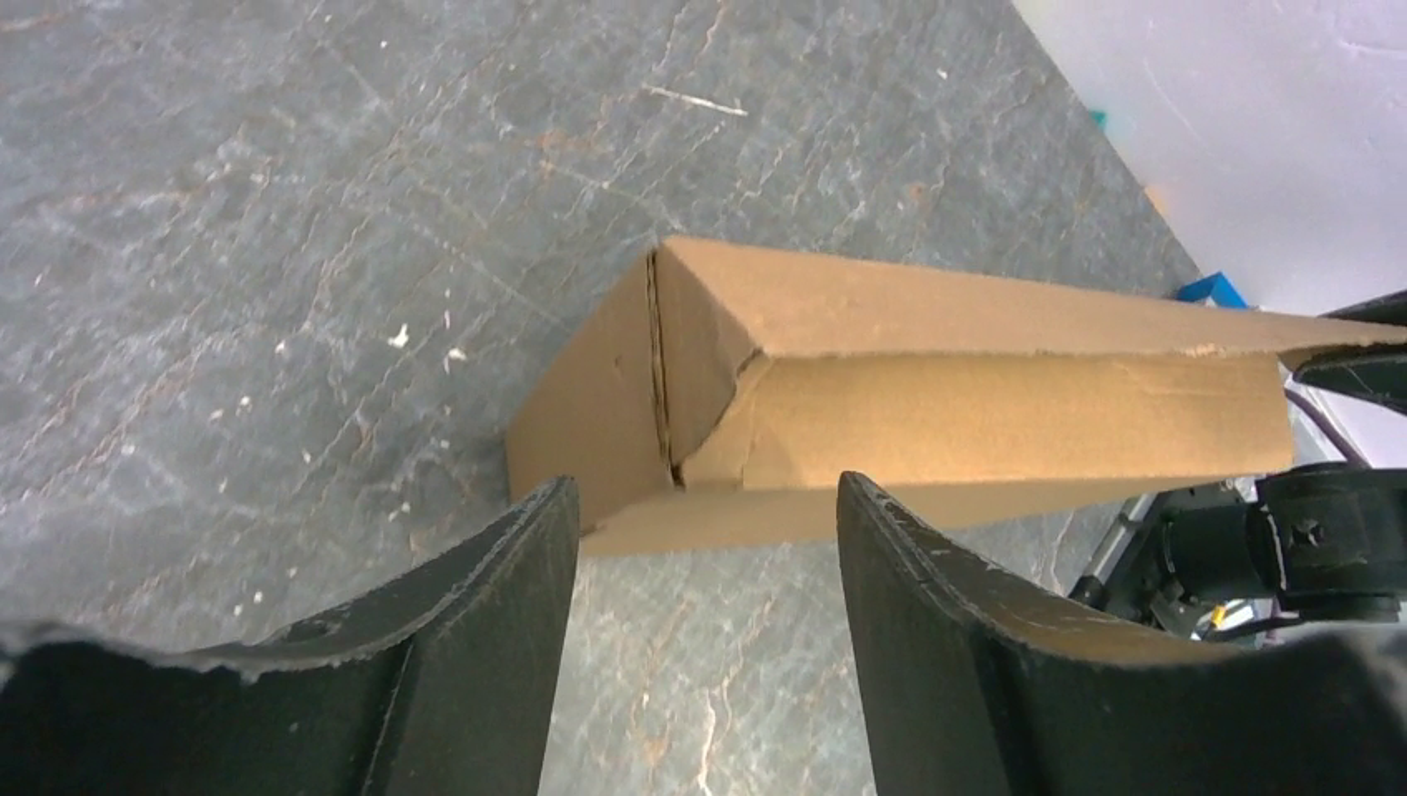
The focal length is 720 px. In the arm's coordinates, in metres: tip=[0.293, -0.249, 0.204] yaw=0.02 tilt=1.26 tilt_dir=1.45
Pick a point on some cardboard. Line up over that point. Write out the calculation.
Cardboard: at (1092, 407)
Where the gripper would land: (701, 491)
Error right in the picture ≈ 0.132 m
Error up in the picture ≈ 0.038 m
Picture right, in the arm's axes = (cos(yaw), sin(yaw)) = (cos(0.02), sin(0.02)) = (1.000, 0.020)
Picture up, in the arm's axes = (-sin(yaw), cos(yaw)) = (-0.020, 1.000)
Move = error right × picture right + error up × picture up = 0.132 × (1.000, 0.020) + 0.038 × (-0.020, 1.000) = (0.131, 0.041) m
Goal = tip + move = (0.293, -0.249) + (0.131, 0.041) = (0.424, -0.208) m
Distance to move = √(0.131² + 0.041²) = 0.137 m
Lined up to begin with (within 0.02 m)? 0.137 ≥ 0.02, so no
